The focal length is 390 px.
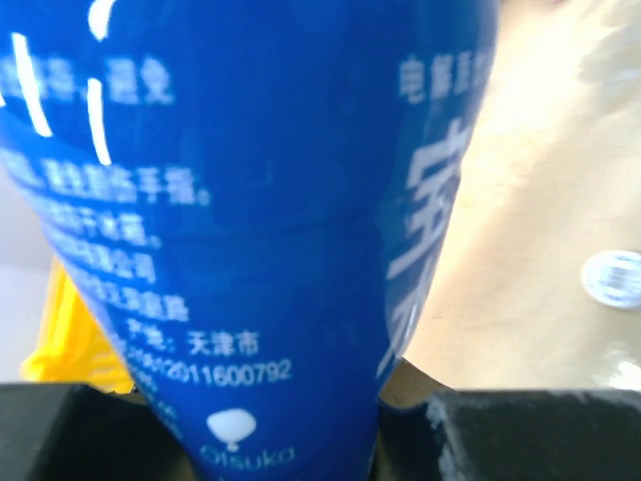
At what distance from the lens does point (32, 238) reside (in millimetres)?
582

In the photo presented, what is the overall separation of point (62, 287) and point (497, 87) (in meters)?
0.331

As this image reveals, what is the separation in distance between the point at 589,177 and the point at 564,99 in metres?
0.056

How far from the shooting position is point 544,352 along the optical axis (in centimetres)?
23.1

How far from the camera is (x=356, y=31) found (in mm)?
41

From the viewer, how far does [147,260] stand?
4.7 centimetres

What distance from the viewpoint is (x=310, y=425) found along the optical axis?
0.060m

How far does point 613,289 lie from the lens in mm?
204

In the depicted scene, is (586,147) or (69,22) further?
(586,147)

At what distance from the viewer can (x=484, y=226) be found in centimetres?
27.8

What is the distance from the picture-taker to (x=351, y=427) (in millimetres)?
65

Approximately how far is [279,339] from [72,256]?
1.17 inches

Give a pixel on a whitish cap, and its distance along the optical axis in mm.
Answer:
[613, 279], 204 mm

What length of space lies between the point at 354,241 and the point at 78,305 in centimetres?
26.5

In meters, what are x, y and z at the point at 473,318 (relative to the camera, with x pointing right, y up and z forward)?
(0.103, -0.052, 0.274)

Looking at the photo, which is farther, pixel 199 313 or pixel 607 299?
pixel 607 299

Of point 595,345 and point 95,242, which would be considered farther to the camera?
point 595,345

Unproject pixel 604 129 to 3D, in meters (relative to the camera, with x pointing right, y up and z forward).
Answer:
(0.160, 0.066, 0.223)
